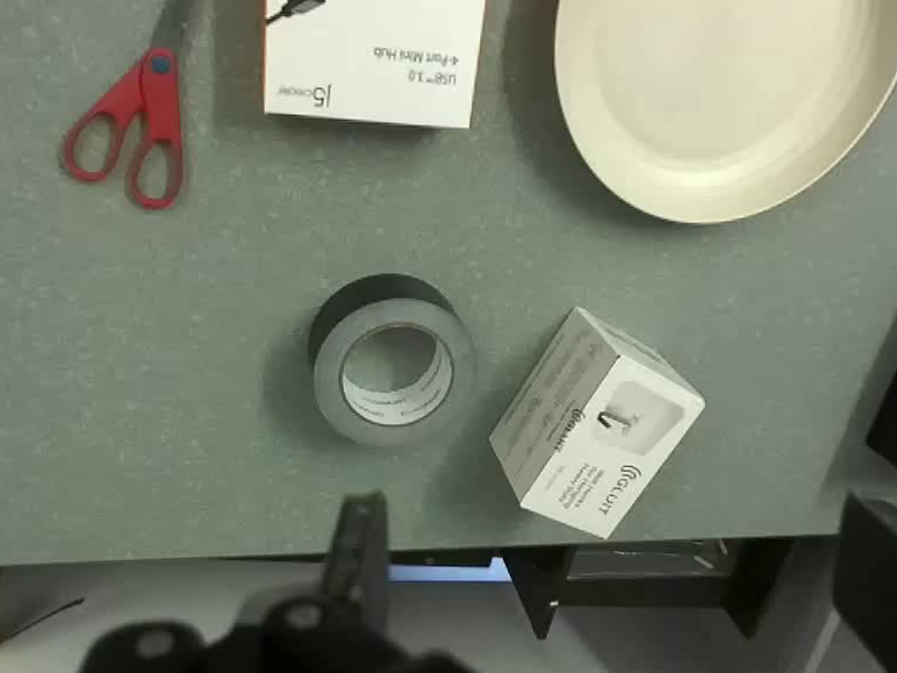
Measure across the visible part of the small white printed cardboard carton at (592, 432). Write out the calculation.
True span ≈ 12.3 cm
Endpoints: (522, 387), (655, 473)
Span in pixels = √((655 - 522)² + (473 - 387)²) = 158 px
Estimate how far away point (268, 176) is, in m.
0.565
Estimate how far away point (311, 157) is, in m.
0.565
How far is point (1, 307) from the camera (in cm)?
57.1
